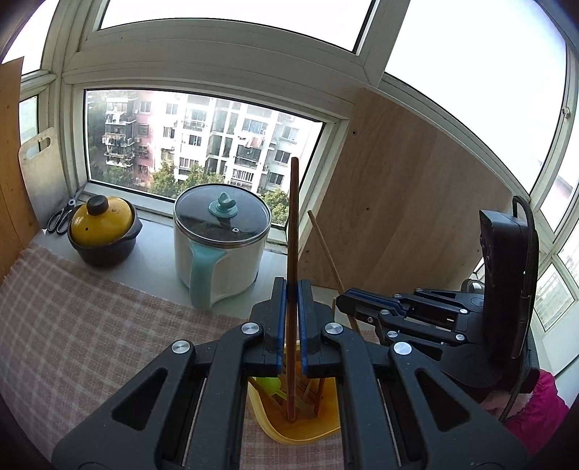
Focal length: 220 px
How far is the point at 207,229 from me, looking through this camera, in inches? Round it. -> 12 in.
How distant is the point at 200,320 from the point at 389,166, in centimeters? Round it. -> 43 cm.
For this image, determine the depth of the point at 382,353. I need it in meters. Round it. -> 0.07 m.
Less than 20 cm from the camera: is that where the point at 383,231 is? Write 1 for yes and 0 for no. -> 0
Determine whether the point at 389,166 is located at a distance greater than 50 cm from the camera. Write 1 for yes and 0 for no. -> 0
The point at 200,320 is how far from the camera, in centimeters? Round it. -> 34 cm.
